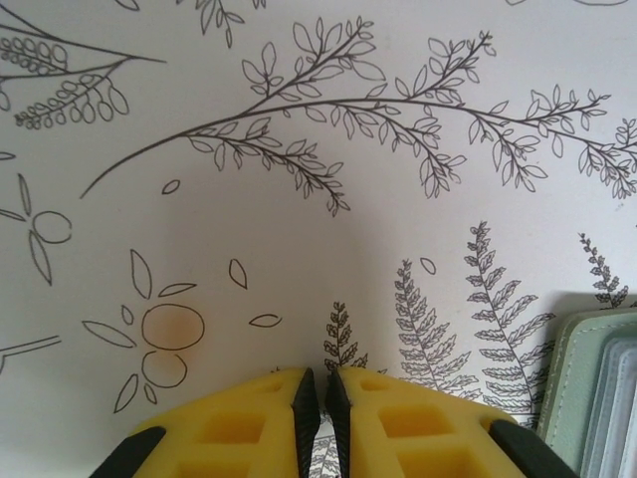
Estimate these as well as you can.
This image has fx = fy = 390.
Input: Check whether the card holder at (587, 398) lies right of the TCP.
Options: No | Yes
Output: Yes
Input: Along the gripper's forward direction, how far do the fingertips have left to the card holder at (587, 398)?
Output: 6 millimeters
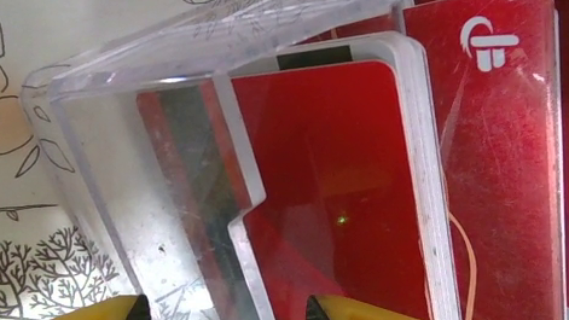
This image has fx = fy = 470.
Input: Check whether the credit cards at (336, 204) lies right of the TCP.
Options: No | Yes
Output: Yes
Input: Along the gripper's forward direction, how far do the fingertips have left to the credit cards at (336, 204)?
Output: 5 millimeters
